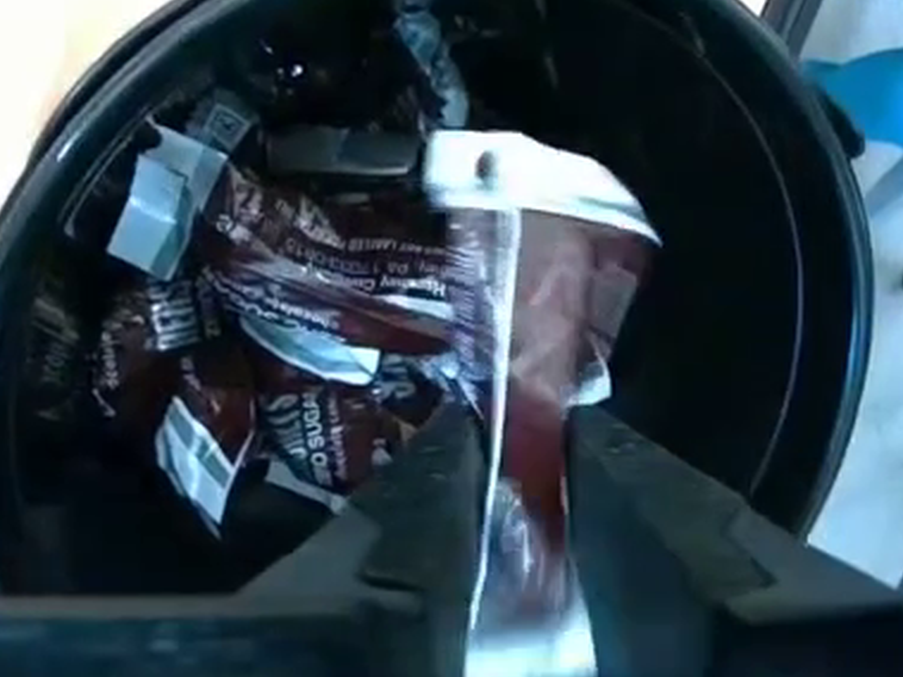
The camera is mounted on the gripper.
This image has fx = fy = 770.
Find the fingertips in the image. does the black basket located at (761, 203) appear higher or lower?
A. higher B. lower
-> A
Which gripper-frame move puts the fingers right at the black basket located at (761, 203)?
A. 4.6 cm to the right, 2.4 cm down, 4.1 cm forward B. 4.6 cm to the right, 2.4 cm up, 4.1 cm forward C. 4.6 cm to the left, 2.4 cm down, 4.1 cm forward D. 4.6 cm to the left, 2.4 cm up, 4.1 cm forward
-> B
